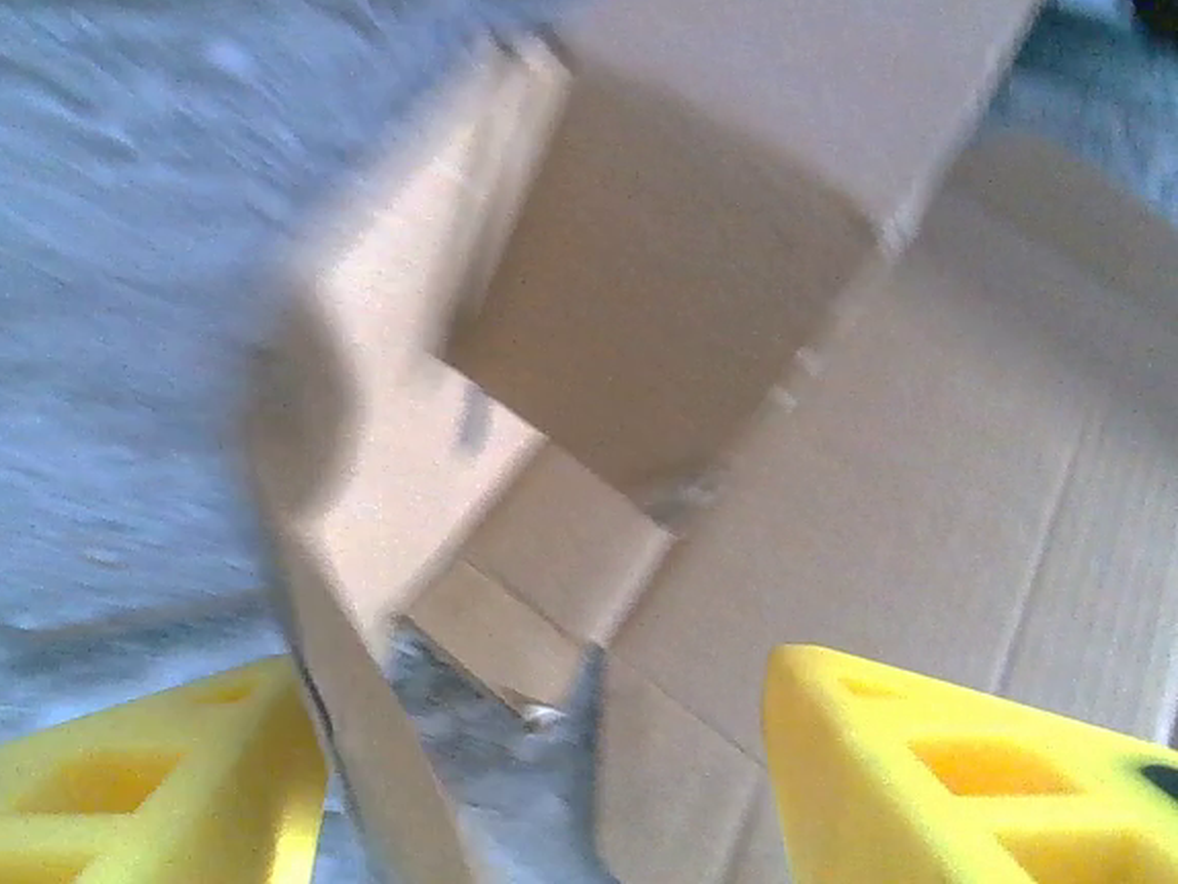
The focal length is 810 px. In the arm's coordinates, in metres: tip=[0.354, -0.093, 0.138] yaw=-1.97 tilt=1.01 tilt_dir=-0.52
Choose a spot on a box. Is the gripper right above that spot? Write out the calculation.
Box: at (924, 442)
Going straight down, the gripper lands at: (443, 796)
Offset right in the picture ≈ 0.161 m
Offset up in the picture ≈ 0.116 m
Picture right, in the arm's axes = (cos(yaw), sin(yaw)) = (cos(-1.97), sin(-1.97)) = (-0.389, -0.921)
Picture up, in the arm's axes = (-sin(yaw), cos(yaw)) = (0.921, -0.389)
Move = offset right × picture right + offset up × picture up = 0.161 × (-0.389, -0.921) + 0.116 × (0.921, -0.389) = (0.044, -0.193) m
Target = tip + move = (0.354, -0.093) + (0.044, -0.193) = (0.398, -0.286) m
Length of the move = √(0.044² + (-0.193)²) = 0.198 m
Lined up (within 0.02 m)? 0.198 ≥ 0.02, so no
